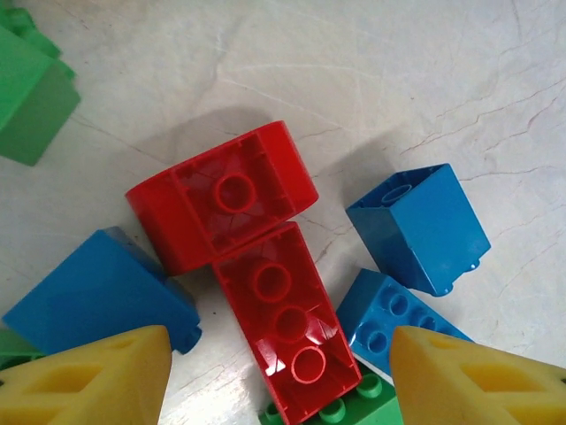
Find the distance between the spot at pixel (318, 351) and the camera. Tell me briefly.
It's about 12.1cm away.
Find the distance between the spot at pixel (501, 38) and the camera. Tell me briefly.
It's about 17.8cm away.
Find the distance between the long red lego at (275, 310) and the camera. Tell me briefly.
It's about 11.7cm away.
